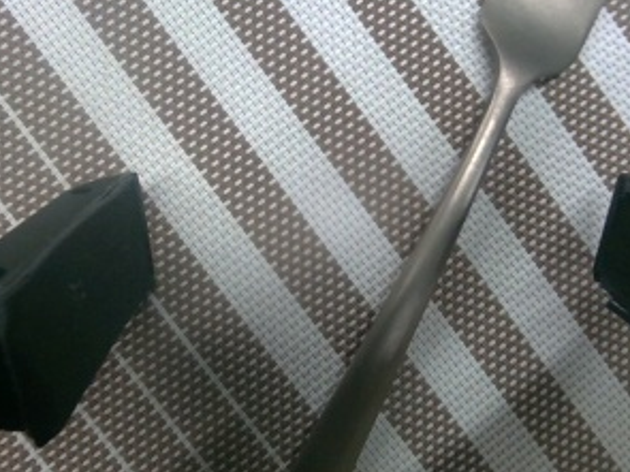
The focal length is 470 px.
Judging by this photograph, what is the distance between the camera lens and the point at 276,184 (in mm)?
92

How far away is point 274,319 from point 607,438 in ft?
0.244

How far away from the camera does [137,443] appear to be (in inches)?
3.69

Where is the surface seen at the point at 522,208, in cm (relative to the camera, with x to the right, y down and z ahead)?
(4.3, -0.6, 9.3)

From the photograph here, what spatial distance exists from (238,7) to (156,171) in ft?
0.117

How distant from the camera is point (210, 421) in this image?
9.4 centimetres

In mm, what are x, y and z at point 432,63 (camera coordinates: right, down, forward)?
(24, -35, 92)

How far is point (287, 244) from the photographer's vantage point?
9.2 cm

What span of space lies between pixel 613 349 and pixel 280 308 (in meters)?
0.070

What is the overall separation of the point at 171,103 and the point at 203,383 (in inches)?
2.17

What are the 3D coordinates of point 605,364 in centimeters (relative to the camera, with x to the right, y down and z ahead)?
(6.1, 2.7, 9.3)

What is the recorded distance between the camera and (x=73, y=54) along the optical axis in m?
0.091

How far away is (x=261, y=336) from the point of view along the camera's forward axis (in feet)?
0.305

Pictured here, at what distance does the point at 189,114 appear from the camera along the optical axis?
92mm

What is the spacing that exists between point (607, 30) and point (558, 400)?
0.078m

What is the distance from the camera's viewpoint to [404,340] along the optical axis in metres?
0.080

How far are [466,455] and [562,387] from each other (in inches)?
0.97

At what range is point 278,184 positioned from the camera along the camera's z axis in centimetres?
9.2
